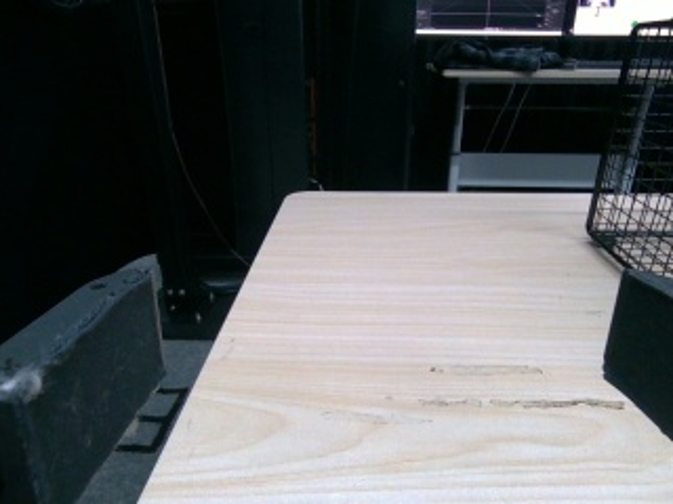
camera to the spot at pixel (343, 97) distance pls
Roughly is fine.
1.7 m from the camera.
Give me the depth of the spot at pixel (293, 38). Roughly is fine.
Roughly 1.4 m.
depth of the spot at pixel (221, 120)
Roughly is fine.
1.5 m, roughly.
the spot at pixel (284, 332) vs the spot at pixel (507, 114), which is further away
The spot at pixel (507, 114) is more distant.
Okay, the spot at pixel (70, 376) versus the spot at pixel (234, 374): which one's closer to the camera?
The spot at pixel (70, 376) sits closer.
Please give distance of the spot at pixel (293, 38) from the spot at pixel (343, 97). Roughly is fine.
My estimate is 0.3 m.
